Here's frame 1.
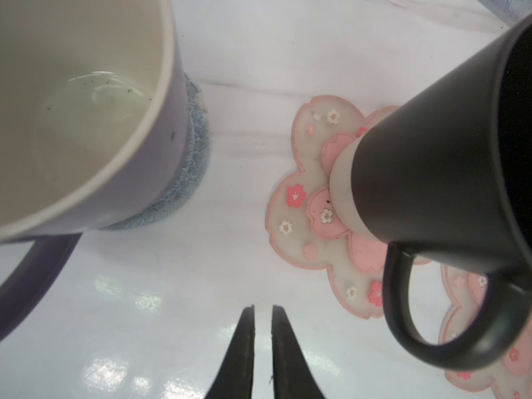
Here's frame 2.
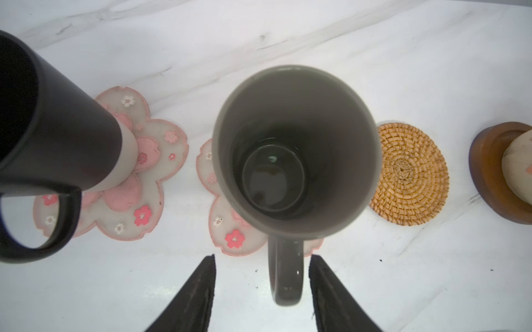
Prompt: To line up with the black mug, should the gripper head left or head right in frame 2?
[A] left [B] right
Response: [A]

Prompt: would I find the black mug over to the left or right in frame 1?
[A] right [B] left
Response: [A]

